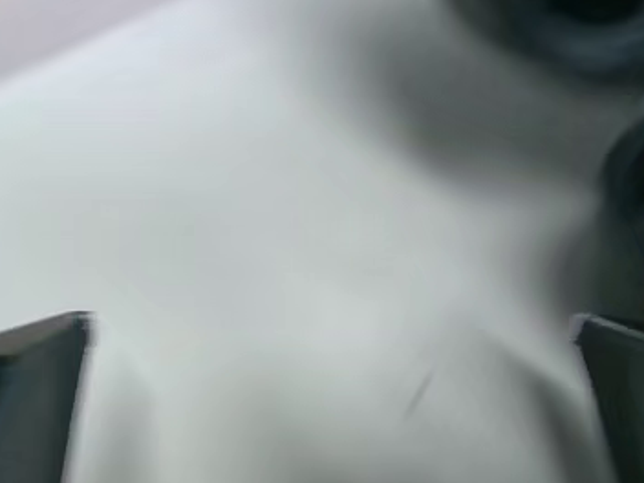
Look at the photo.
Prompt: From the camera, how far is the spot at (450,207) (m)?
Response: about 0.153 m

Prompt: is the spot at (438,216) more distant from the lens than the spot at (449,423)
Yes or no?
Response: yes

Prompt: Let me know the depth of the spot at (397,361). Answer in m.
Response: about 0.126 m

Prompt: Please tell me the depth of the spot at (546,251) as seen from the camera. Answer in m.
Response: about 0.141 m

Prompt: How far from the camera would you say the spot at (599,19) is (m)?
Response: about 0.131 m

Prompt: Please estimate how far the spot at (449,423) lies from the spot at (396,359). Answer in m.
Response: about 0.015 m

